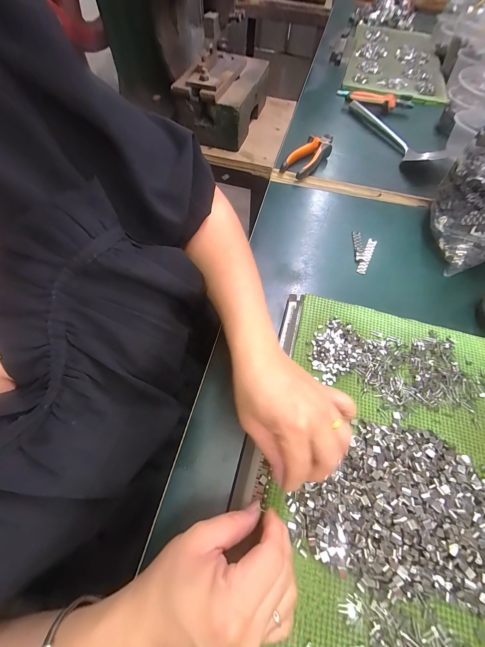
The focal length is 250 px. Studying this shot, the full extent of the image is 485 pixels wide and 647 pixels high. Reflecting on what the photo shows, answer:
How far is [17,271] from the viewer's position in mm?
151

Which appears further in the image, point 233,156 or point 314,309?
point 233,156

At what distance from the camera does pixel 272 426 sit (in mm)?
188

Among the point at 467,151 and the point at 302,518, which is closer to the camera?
the point at 302,518

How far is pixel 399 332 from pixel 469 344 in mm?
88

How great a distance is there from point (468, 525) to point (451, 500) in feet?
0.062

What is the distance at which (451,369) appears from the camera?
0.296 m

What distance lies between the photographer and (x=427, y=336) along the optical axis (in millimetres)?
316

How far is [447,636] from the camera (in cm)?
19.6

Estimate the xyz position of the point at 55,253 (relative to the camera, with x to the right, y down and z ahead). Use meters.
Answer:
(-0.121, -0.046, 0.160)

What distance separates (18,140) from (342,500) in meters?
0.359

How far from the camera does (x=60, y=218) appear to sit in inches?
6.30

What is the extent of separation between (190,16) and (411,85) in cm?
64.5

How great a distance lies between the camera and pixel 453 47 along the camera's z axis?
2.318ft

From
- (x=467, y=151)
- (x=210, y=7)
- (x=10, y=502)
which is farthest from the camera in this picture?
(x=210, y=7)

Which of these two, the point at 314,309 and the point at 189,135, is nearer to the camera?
the point at 189,135

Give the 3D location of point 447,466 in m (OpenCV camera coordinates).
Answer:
(0.197, 0.137, 0.237)

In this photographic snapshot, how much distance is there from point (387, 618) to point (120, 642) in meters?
0.201

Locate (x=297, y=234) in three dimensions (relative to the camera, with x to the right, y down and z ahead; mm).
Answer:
(92, -148, 412)

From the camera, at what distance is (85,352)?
0.564 feet

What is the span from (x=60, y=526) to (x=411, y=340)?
384 millimetres

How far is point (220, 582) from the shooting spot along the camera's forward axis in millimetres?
149

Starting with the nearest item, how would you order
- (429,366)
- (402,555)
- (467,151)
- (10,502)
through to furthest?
(10,502) → (402,555) → (429,366) → (467,151)
